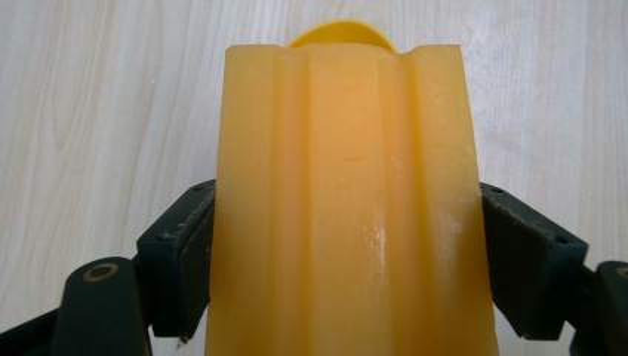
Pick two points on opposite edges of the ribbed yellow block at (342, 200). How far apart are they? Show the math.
True size: about 6.5 cm
Opposite edges: (216, 200), (479, 200)
Apparent size = 479 - 216 = 263 px
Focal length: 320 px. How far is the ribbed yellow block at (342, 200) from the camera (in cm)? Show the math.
Depth = focal length * true size / apparent size = 320 * 6.5 / 263 = 7.9 cm
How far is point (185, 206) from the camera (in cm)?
7.8
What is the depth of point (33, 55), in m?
0.203
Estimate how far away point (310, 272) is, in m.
0.075
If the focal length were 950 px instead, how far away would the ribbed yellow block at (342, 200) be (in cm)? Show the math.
Depth = focal length * true size / apparent size = 950 * 6.5 / 263 = 23.5 cm
